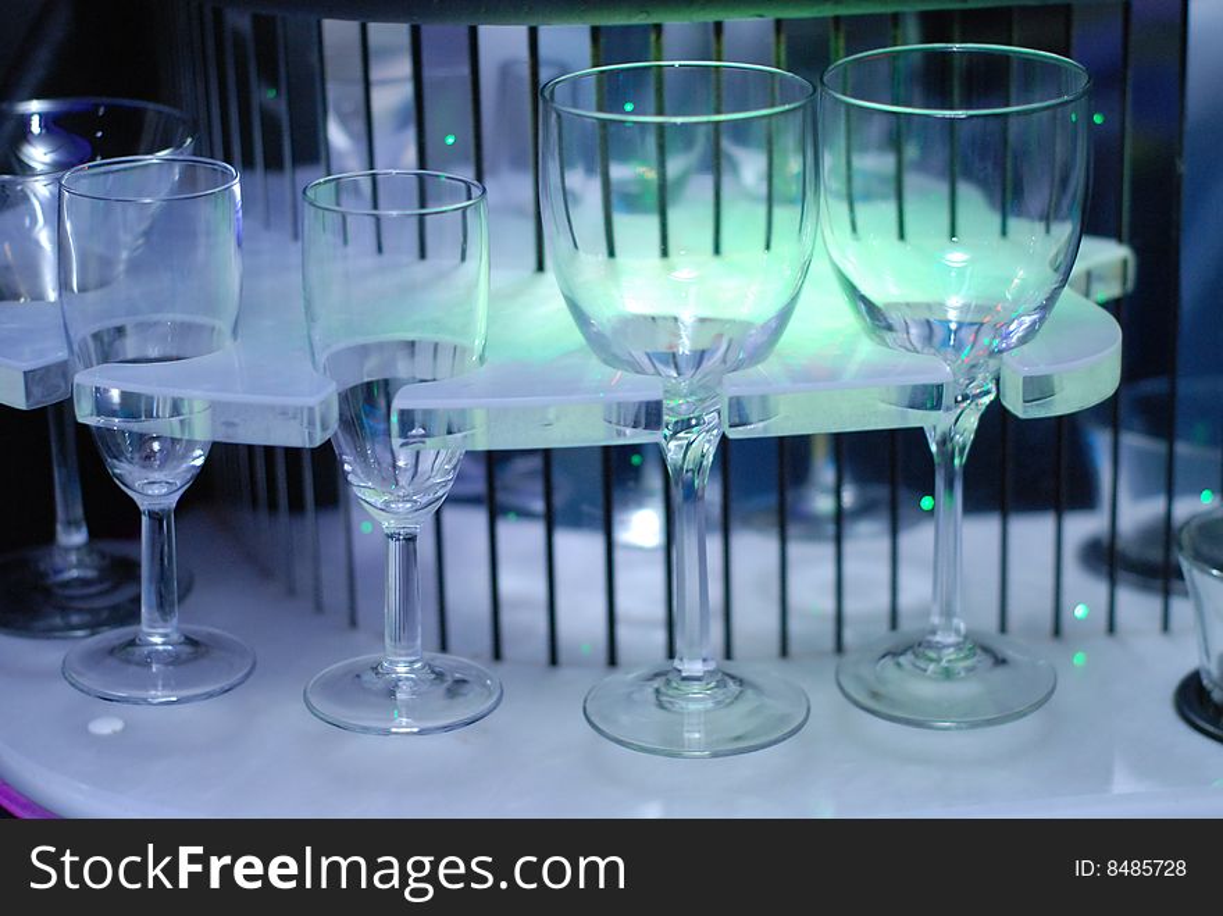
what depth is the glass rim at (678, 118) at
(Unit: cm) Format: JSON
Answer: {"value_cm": 84.0}
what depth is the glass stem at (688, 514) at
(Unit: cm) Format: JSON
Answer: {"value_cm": 93.2}
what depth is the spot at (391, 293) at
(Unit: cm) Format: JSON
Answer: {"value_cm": 90.8}
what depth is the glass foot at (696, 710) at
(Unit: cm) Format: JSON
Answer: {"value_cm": 95.7}
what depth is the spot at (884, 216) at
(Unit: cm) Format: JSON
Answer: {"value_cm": 89.0}
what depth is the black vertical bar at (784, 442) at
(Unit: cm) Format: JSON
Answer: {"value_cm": 101.6}
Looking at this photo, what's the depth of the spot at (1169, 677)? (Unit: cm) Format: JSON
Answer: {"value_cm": 99.9}
